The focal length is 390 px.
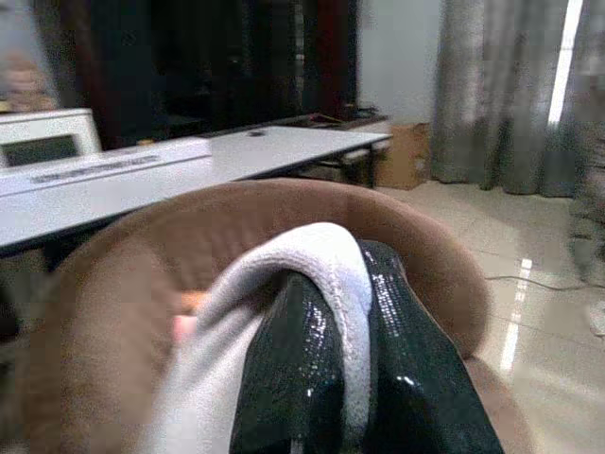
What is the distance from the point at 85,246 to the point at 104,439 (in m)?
0.362

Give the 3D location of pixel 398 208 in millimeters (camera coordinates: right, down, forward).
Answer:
(212, -40, 877)

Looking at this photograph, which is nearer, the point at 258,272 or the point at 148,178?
the point at 258,272

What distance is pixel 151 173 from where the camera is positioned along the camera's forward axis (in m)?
1.150

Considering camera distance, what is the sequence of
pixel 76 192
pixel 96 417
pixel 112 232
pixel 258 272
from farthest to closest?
pixel 76 192 → pixel 112 232 → pixel 96 417 → pixel 258 272

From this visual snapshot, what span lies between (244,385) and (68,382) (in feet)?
1.973

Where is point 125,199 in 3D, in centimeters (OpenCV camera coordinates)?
(-43.1, -6.5, 92.9)

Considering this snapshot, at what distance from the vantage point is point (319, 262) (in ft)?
0.236

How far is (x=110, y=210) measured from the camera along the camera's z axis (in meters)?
0.865

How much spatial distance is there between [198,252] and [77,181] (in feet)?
1.806

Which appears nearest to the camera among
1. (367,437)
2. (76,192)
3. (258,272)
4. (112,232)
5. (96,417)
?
(367,437)

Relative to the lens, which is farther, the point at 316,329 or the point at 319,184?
the point at 319,184

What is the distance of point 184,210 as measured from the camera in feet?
2.769

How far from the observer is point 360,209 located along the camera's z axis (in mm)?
896

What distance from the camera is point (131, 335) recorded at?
0.650 m

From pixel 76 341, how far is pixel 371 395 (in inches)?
25.20

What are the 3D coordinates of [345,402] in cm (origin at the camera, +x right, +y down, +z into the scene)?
(0.6, 2.7, 5.9)

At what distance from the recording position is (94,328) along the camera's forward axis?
604 millimetres

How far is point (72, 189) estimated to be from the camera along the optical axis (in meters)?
1.046

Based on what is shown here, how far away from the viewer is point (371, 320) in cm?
6.5

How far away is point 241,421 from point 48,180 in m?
1.242

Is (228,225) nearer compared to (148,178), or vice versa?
(228,225)

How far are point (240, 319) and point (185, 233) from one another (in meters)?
0.761
